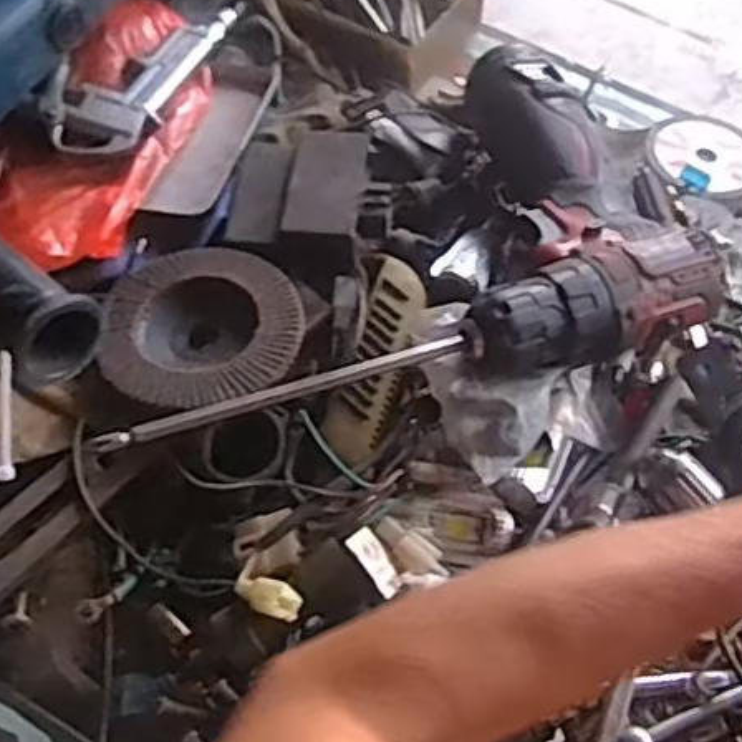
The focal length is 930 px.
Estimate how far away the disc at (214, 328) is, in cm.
44.8
